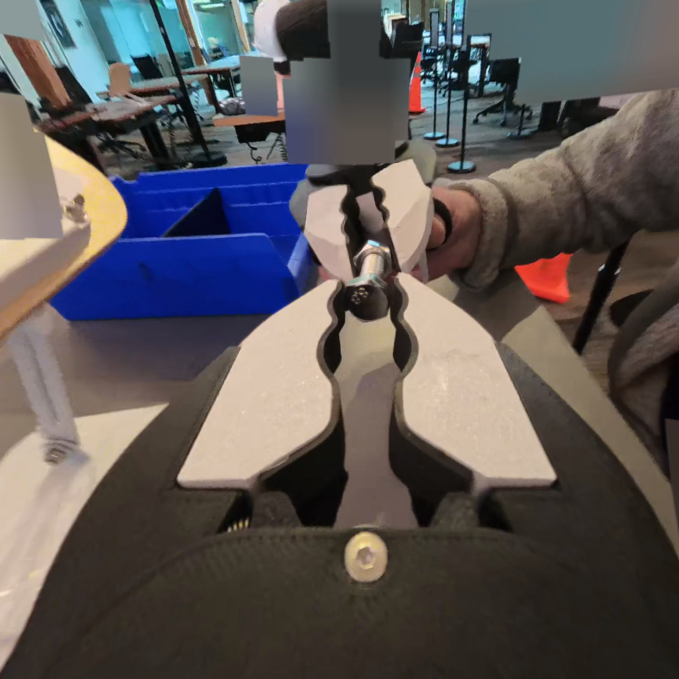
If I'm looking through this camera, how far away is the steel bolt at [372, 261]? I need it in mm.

144

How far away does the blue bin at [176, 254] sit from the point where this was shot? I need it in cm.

33.9

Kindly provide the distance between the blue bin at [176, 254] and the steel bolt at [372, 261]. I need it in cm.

25.9

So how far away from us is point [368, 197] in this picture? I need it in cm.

22.5

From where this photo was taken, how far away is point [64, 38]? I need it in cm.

500.9

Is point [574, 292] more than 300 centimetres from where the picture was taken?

no

